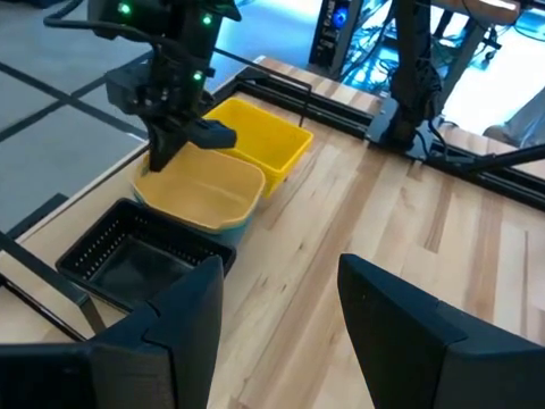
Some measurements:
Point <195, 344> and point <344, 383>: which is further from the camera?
point <344, 383>
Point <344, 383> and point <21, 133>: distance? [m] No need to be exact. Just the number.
2.1
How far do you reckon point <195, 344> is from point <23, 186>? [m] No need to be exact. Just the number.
1.9
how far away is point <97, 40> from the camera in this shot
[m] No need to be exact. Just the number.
2.7
